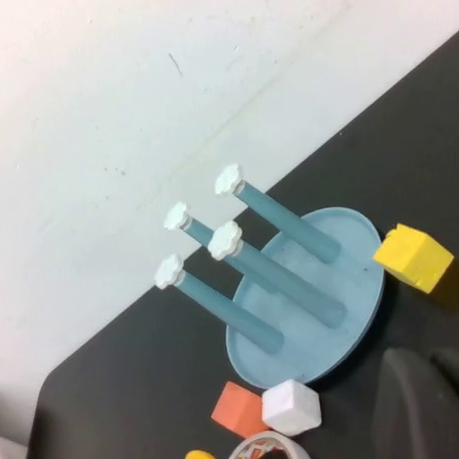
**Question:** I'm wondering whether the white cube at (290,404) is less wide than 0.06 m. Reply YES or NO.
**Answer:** YES

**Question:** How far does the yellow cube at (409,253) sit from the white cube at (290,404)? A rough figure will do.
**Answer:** Roughly 0.11 m

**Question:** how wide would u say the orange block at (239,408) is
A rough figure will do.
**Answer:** Roughly 0.03 m

